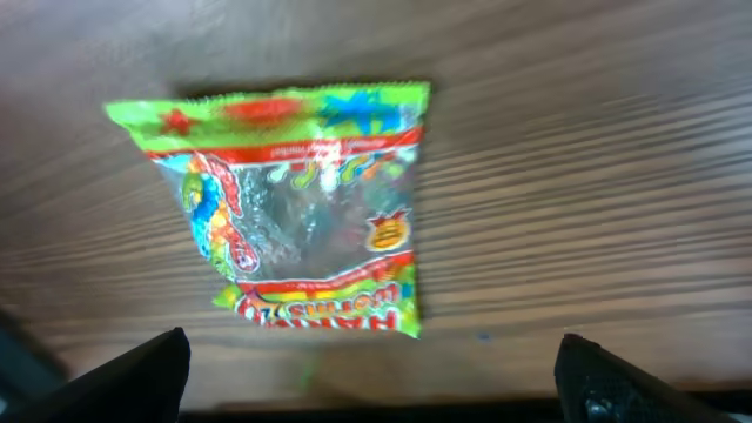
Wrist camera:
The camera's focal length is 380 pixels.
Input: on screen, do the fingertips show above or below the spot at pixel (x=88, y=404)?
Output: In the picture, the fingertips are above the spot at pixel (x=88, y=404).
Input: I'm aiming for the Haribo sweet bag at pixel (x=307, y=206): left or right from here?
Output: Hmm, left.
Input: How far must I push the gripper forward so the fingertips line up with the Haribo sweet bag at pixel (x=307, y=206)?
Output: Still 9.8 cm.
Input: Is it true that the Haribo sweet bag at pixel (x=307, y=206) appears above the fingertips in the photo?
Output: Yes.
